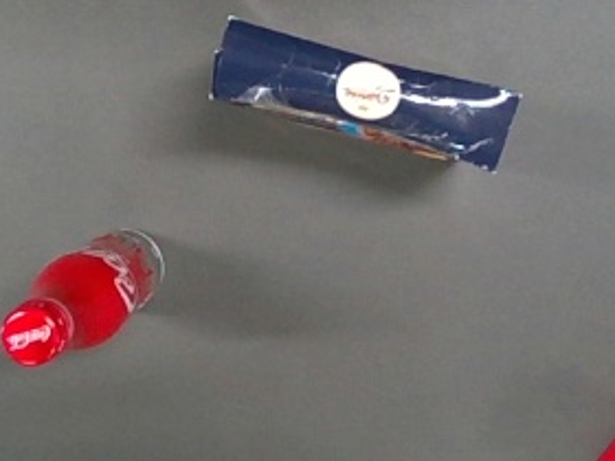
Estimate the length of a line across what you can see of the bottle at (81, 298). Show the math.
Actual span ≈ 5.0 cm
Edges: (48, 265), (115, 332)
Apparent span = √((115 - 48)² + (332 - 265)²) = 95 px
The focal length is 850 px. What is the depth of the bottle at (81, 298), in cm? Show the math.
Depth = focal length · actual span / apparent span = 850 · 5.0 / 95 = 44.7 cm
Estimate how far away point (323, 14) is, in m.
0.551
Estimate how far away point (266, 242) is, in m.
0.564
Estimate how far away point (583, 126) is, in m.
0.555
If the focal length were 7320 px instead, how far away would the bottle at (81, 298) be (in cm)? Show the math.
Depth = focal length · actual span / apparent span = 7320 · 5.0 / 95 = 385.3 cm
